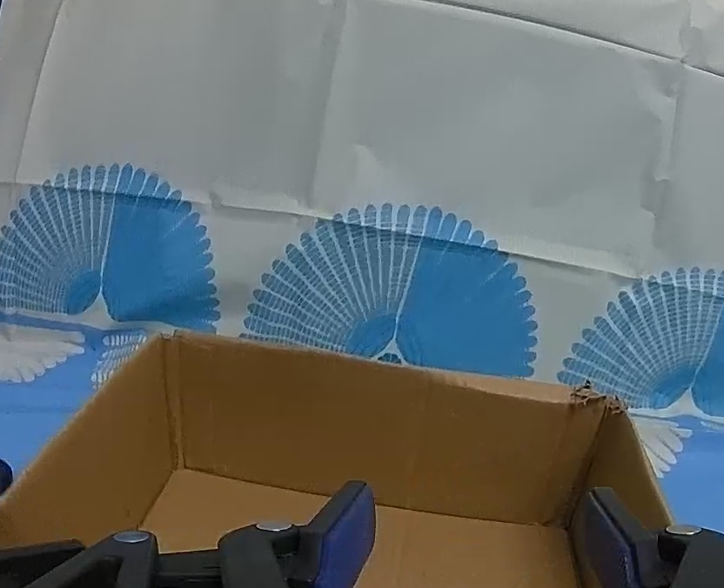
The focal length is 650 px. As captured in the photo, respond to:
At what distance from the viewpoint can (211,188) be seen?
1.973 feet

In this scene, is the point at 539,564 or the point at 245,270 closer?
the point at 539,564

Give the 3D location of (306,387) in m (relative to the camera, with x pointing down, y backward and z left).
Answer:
(0.055, -0.387, 0.034)

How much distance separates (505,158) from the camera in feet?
1.891

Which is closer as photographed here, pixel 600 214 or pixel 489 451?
pixel 489 451

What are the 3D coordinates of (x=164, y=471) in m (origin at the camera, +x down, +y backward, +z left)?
(0.114, -0.408, 0.134)

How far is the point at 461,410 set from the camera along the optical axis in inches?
14.70

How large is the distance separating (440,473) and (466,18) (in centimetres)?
40.9

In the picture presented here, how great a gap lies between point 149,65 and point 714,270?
0.591 metres

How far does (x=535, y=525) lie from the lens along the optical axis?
0.393m

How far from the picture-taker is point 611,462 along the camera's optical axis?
1.112 ft

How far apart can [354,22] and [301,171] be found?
14.9 cm

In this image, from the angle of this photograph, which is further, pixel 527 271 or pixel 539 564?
pixel 527 271

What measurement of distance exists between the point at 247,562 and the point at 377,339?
0.525 metres

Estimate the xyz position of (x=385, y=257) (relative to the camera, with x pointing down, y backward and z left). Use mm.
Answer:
(-33, -593, -21)

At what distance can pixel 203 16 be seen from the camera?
583 millimetres

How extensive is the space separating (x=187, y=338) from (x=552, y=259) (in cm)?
34.8

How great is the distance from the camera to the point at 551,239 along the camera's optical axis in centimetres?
58.2

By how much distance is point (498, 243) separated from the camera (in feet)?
1.924

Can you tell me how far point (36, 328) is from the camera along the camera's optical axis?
2.085 ft

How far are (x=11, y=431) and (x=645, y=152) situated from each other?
61.7 cm
